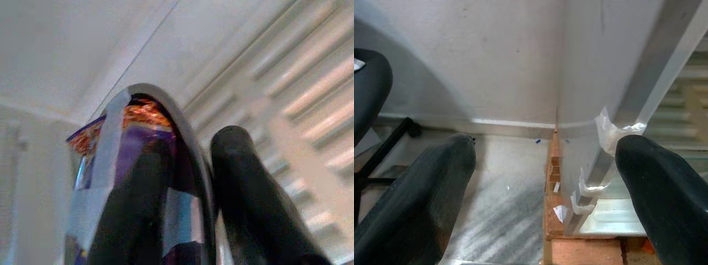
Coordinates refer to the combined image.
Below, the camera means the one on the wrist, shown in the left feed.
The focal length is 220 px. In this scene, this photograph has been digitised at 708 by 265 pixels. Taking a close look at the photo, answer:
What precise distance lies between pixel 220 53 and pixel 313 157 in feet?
0.461

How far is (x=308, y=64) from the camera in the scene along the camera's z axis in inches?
8.10

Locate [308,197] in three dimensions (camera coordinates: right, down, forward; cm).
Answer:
(11.6, 5.9, 18.9)

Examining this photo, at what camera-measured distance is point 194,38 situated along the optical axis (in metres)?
0.221

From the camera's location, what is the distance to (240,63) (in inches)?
9.91

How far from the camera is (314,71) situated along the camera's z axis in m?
0.201

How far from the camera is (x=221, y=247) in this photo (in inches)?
2.76

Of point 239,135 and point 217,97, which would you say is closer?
point 239,135

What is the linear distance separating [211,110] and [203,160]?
0.627ft

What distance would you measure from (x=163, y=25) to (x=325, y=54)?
0.151 m

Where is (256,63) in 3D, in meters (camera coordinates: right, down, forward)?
(0.089, -0.073, 0.240)

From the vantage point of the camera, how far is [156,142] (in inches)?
3.65

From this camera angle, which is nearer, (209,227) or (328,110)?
(209,227)

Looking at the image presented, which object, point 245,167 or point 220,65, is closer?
point 245,167

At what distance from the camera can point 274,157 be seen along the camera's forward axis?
0.694 feet

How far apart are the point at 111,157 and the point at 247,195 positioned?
2.74 inches

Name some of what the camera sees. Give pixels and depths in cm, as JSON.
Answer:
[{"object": "bowl", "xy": [197, 158], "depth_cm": 8.4}]

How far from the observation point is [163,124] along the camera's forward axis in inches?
4.12
